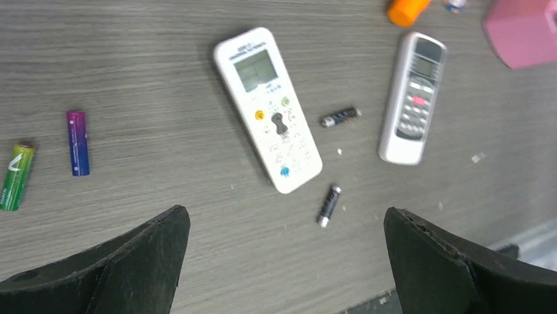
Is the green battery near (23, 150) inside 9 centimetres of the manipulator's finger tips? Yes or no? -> No.
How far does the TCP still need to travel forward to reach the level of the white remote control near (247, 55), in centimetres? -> 14.4 centimetres.
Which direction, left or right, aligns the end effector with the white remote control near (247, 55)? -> Left.
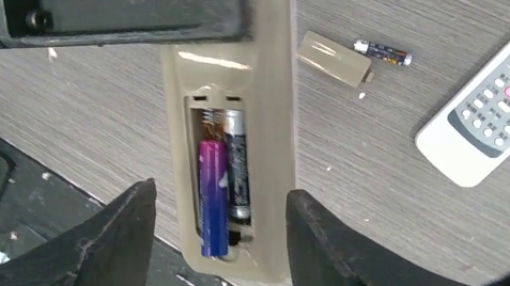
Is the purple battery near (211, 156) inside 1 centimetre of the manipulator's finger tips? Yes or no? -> No.
